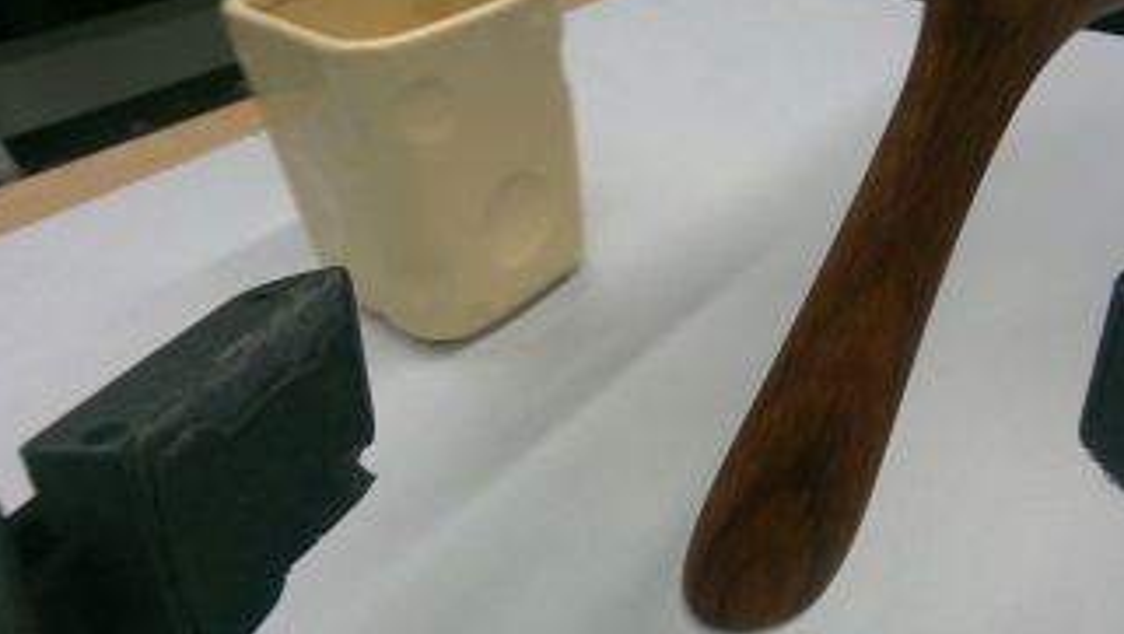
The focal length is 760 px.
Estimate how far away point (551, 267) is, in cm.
28.3
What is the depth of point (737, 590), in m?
0.114
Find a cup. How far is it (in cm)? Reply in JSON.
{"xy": [397, 40], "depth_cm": 19.9}
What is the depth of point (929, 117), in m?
0.101
